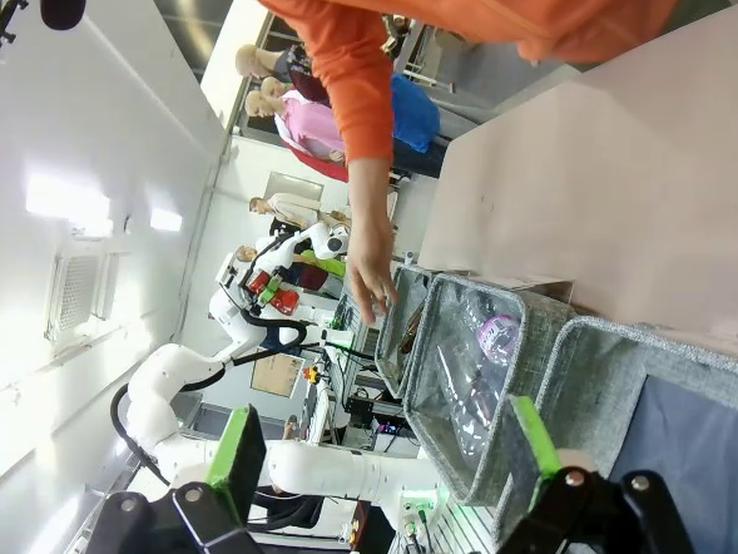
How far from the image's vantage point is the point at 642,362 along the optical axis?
327mm

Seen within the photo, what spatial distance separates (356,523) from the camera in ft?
6.773

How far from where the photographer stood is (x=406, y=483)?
947 mm

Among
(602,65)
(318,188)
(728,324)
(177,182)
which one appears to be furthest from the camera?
(318,188)

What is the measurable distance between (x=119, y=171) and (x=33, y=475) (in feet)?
7.295

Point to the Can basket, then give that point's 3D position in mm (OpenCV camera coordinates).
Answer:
[595, 345], at (191, 56, 347)

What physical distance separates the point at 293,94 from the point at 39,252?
1847mm

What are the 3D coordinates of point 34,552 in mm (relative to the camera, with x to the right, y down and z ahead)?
(-2276, 1837, 2045)

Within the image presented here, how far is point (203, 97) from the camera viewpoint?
4.431m

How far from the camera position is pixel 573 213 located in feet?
1.692

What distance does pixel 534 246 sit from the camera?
596 mm

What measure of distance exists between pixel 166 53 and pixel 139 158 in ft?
2.902

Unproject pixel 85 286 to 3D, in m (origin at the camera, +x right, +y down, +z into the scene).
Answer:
(-1.969, 0.053, 2.739)

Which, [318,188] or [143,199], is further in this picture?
[318,188]

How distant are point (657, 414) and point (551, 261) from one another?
0.275 meters

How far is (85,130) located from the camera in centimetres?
230.0

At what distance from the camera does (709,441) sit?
0.796 feet
